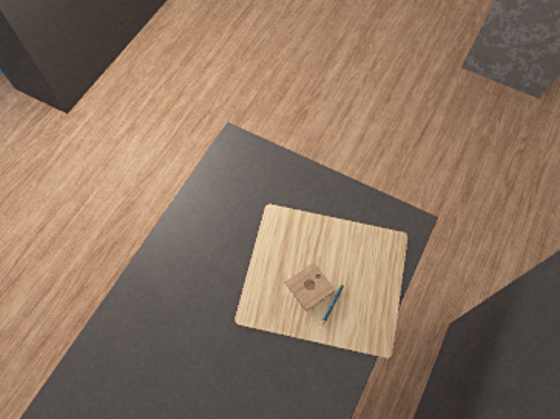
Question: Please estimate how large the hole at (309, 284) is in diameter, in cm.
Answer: about 2.9 cm

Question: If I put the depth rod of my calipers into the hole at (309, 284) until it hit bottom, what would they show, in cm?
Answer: about 1.1 cm

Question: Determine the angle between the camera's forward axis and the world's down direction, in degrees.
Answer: about 26°

